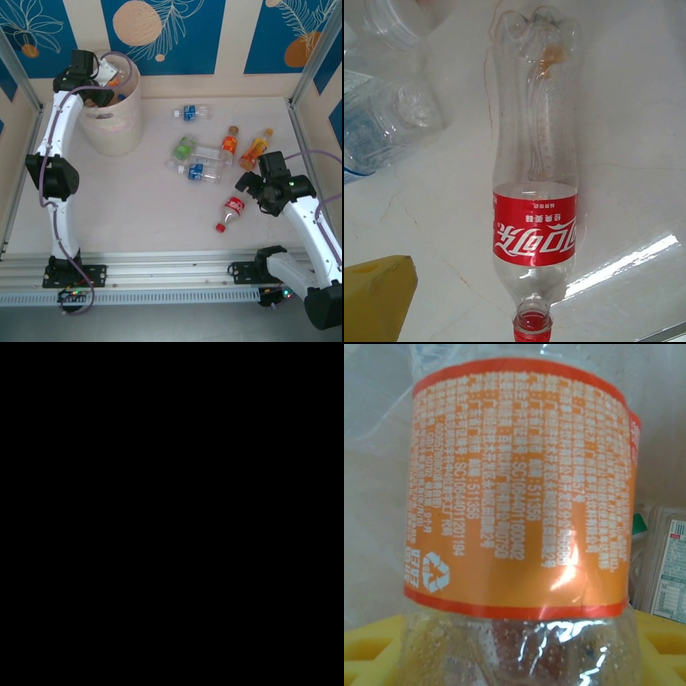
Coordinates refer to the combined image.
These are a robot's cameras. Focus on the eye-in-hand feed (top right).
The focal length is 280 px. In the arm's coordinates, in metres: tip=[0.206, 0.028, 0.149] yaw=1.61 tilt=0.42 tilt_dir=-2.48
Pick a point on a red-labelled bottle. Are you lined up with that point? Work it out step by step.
Red-labelled bottle: pixel (535, 214)
Spot straight below the gripper: (595, 190)
Gap right in the picture ≈ -0.031 m
Gap up in the picture ≈ -0.005 m
Picture right, in the arm's axes = (cos(yaw), sin(yaw)) = (cos(1.61), sin(1.61)) = (-0.039, 0.999)
Picture up, in the arm's axes = (-sin(yaw), cos(yaw)) = (-0.999, -0.039)
Move = gap right * picture right + gap up * picture up = -0.031 * (-0.039, 0.999) + (-0.005) * (-0.999, -0.039) = (0.006, -0.031) m
Goal = tip + move = (0.206, 0.028) + (0.006, -0.031) = (0.212, -0.003) m
Distance to move = sqrt(0.006^2 + (-0.031)^2) = 0.032 m
Lined up (within 0.02 m)? 0.032 >= 0.02, so no
